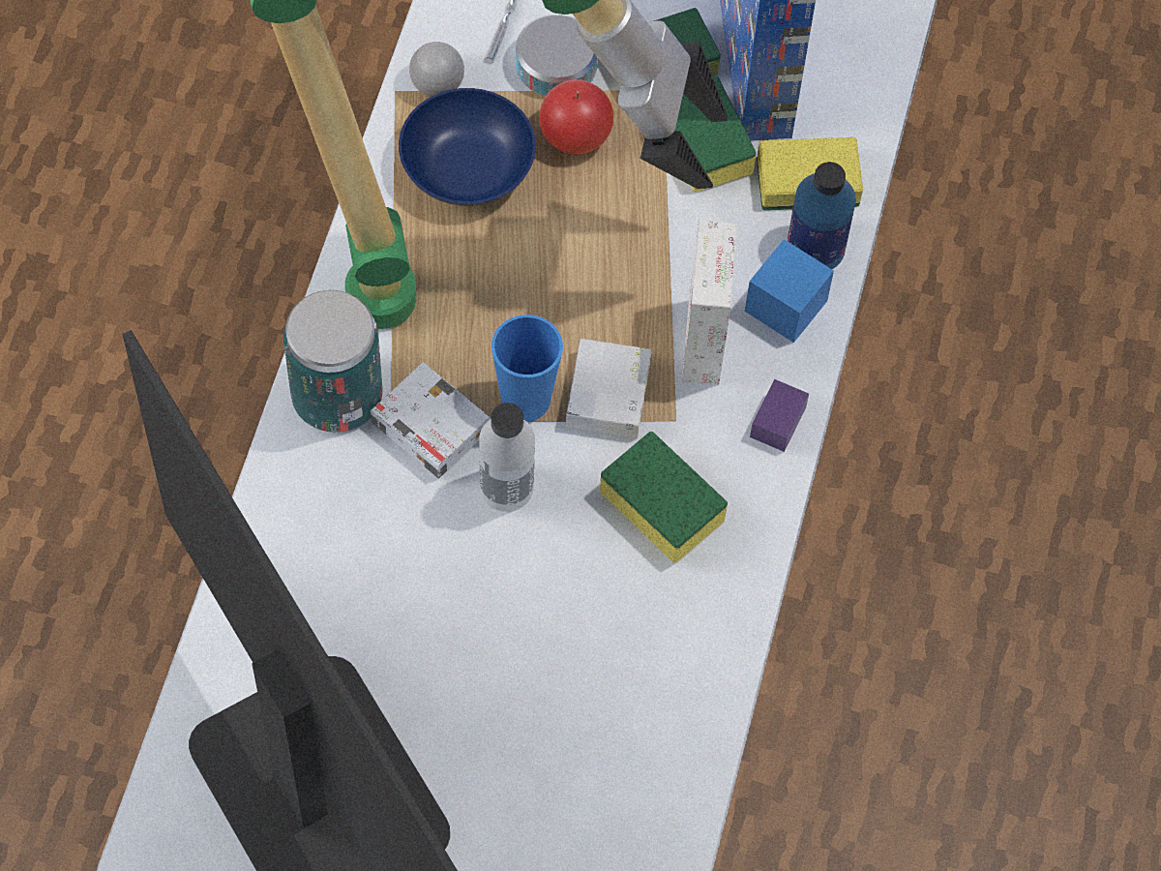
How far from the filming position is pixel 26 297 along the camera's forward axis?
353.0 cm

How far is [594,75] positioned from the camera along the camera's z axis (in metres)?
2.913

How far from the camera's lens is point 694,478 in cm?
267.0

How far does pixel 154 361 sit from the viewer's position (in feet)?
11.464

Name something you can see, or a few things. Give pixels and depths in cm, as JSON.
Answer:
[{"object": "cup", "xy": [527, 363], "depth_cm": 272.8}]

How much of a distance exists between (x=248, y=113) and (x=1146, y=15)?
3.947 ft

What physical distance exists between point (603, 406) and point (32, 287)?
3.599ft

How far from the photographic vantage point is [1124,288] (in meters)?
3.581

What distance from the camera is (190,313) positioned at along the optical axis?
352.7cm

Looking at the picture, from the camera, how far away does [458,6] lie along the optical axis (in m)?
2.958

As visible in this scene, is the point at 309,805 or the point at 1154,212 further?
the point at 1154,212

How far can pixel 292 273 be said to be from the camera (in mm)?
3557

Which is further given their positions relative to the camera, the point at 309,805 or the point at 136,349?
the point at 309,805

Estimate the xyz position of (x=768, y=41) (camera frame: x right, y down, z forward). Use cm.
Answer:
(18.2, -38.2, 273.5)

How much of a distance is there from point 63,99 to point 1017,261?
1249mm

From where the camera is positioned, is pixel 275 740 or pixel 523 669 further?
pixel 523 669

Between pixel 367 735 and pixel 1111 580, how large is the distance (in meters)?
1.496

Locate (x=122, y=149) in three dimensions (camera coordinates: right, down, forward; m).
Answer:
(-0.590, -0.368, 3.634)
